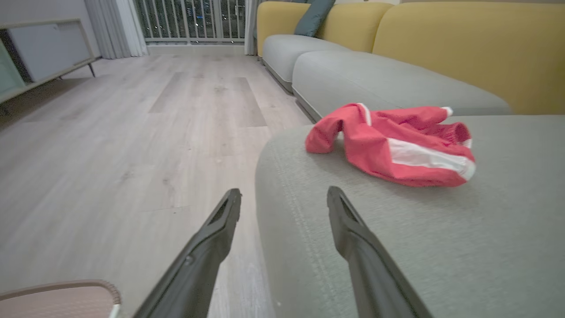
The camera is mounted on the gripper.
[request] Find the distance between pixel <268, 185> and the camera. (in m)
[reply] 0.41m
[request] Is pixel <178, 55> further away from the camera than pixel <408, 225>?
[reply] Yes
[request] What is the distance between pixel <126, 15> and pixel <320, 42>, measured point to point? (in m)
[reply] 2.81m
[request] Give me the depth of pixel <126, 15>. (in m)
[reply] 2.90m
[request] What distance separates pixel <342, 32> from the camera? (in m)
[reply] 2.02m
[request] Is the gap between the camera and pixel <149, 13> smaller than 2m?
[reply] No
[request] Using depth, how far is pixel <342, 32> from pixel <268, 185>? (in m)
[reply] 2.11m
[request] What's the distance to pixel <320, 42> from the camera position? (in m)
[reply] 1.92m
